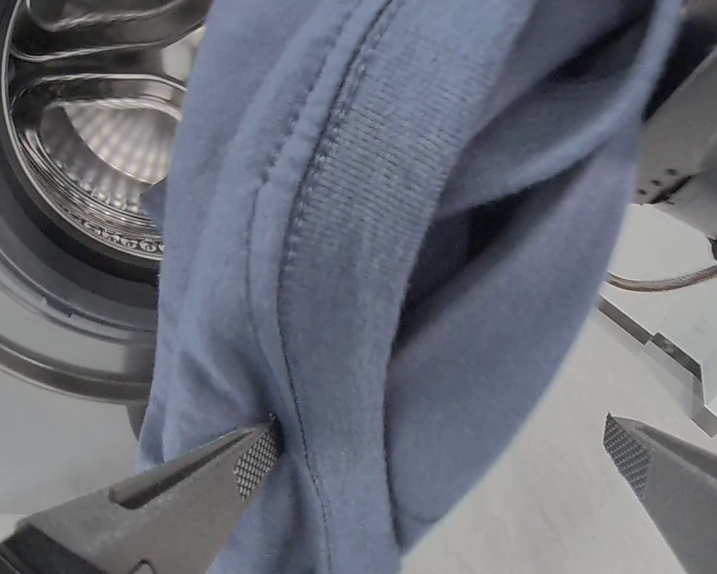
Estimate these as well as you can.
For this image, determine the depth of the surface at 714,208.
around 6.0 cm
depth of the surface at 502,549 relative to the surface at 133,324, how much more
around 24.2 cm
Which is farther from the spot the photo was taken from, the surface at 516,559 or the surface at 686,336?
the surface at 686,336
